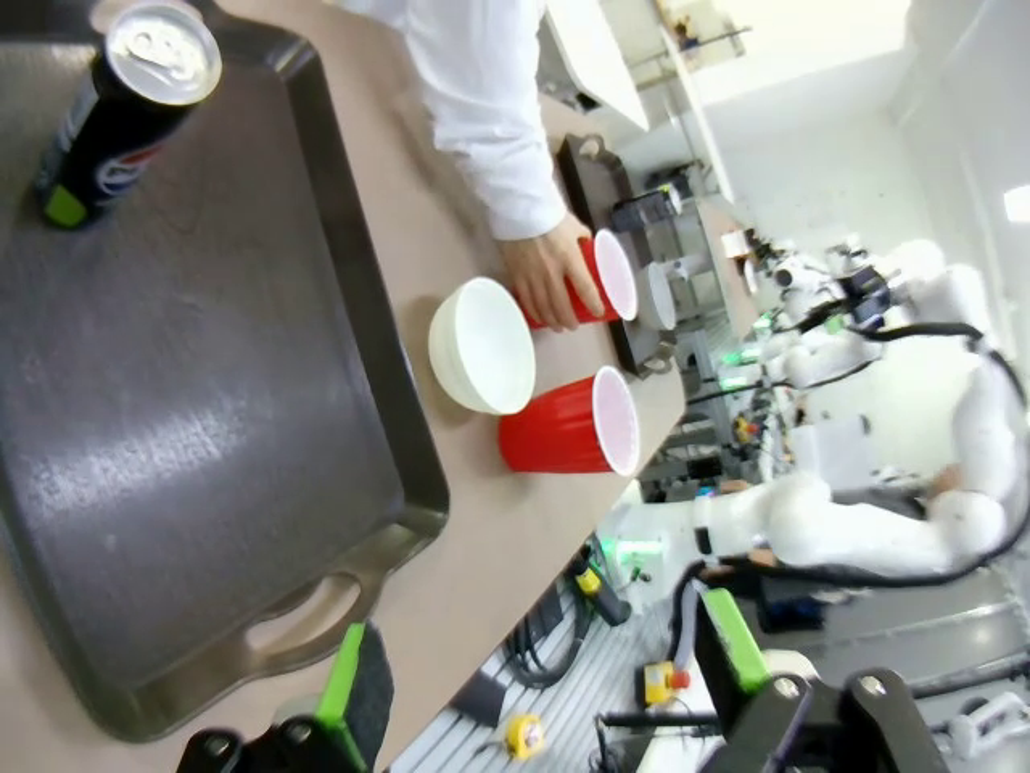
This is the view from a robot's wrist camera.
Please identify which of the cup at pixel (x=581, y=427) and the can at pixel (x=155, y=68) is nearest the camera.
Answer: The can is closest.
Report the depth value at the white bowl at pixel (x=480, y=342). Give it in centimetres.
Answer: 46.4 centimetres.
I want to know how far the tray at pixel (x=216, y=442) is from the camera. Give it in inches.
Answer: The tray at pixel (x=216, y=442) sits about 11.2 inches away.
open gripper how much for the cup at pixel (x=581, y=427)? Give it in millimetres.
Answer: Best guess: 77 millimetres.
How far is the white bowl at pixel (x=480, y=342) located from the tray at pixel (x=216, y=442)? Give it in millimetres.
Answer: I'd say 234 millimetres.
